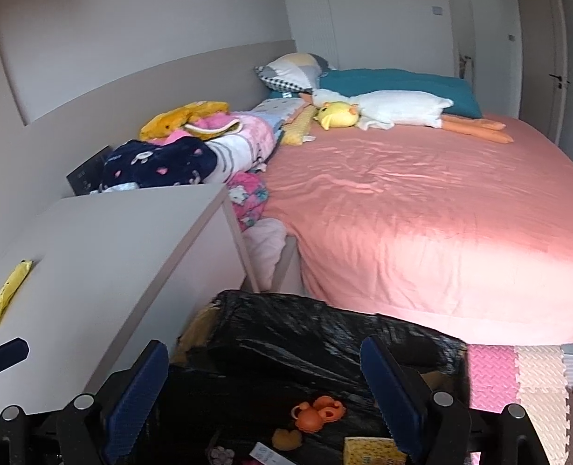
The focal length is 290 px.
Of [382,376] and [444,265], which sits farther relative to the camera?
[444,265]

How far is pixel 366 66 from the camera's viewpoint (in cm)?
233.3

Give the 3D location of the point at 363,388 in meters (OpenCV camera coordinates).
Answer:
(0.120, 0.228, 0.370)

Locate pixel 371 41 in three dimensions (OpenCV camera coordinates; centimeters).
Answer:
(82.4, -181.7, 217.2)

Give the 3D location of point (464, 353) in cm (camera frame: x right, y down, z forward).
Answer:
(18.4, 11.6, 23.1)

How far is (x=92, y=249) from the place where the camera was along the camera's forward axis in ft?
1.087

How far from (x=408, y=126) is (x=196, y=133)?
1042 millimetres

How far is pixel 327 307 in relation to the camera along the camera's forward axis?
313 mm

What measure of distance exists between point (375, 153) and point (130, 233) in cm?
97.6

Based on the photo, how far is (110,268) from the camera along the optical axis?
291 millimetres

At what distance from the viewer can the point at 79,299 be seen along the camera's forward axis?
257 mm

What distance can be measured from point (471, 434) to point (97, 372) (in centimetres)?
26.5

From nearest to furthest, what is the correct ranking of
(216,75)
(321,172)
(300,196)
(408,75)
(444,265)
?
(444,265), (300,196), (321,172), (216,75), (408,75)

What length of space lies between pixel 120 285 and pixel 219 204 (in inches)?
7.04

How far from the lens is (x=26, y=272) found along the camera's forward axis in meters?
0.308

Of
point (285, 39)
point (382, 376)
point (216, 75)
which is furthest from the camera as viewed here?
point (285, 39)

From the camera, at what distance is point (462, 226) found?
688mm

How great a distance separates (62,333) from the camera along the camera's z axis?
219 millimetres

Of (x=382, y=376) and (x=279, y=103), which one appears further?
(x=279, y=103)

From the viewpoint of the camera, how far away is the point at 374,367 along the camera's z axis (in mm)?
95

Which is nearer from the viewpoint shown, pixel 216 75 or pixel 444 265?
pixel 444 265

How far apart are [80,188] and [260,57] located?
1498 millimetres

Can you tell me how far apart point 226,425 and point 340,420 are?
0.180 metres
